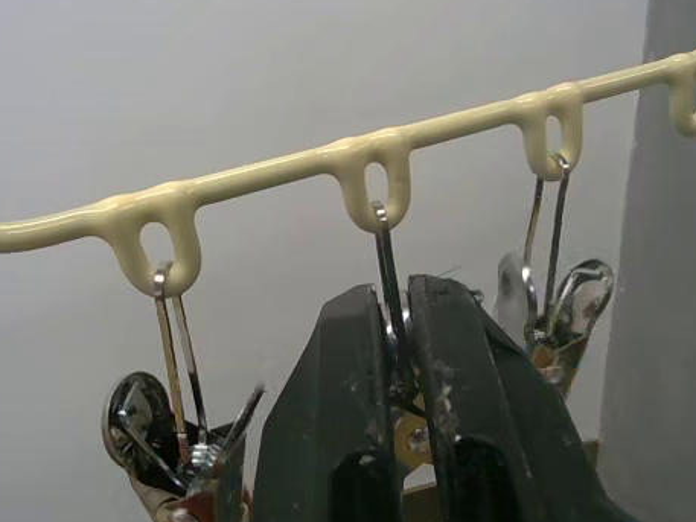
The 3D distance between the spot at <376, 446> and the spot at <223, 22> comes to 69.6 centimetres.
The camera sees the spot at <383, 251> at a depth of 12.7 centimetres.
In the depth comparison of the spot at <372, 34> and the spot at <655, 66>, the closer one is the spot at <655, 66>.
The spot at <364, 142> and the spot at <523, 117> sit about 4.1 centimetres from each other.
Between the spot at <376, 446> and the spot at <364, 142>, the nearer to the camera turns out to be the spot at <376, 446>.
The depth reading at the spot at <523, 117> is 13.7 centimetres.
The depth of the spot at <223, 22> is 68.3 centimetres.
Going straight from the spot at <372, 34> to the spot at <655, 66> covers 62.1 centimetres.
